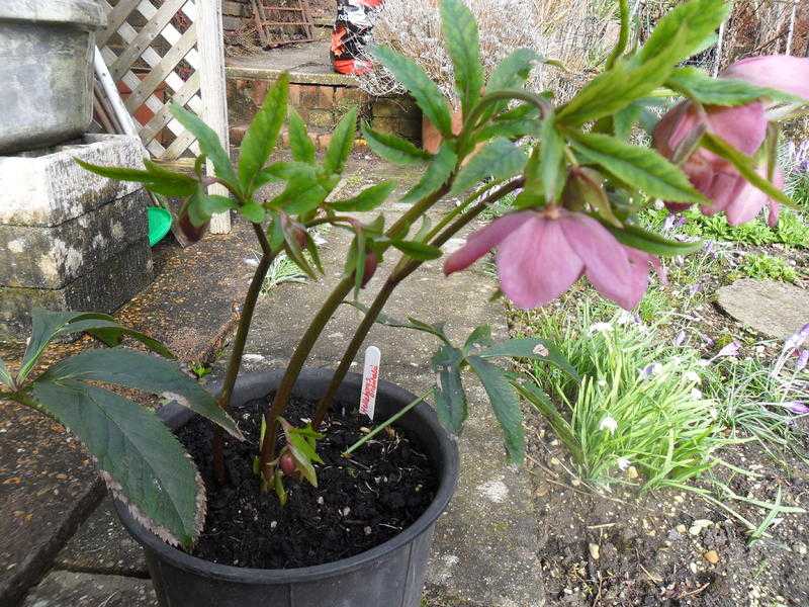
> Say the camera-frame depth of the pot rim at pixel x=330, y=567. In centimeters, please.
The pot rim at pixel x=330, y=567 sits about 55.8 centimeters away.
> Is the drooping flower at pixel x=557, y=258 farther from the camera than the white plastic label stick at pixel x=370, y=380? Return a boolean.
false
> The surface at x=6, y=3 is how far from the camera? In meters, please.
Around 0.873 meters.
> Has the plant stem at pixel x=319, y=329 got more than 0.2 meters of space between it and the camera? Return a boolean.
true
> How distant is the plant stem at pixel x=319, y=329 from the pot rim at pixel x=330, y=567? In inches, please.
I get 5.8 inches.
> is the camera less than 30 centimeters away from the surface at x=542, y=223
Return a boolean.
false
